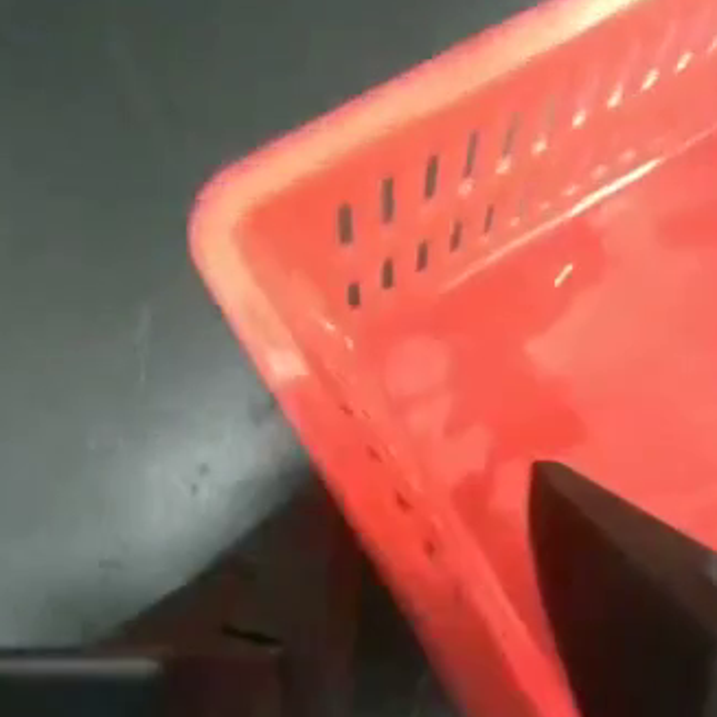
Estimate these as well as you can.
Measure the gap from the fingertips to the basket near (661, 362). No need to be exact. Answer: 2 inches.
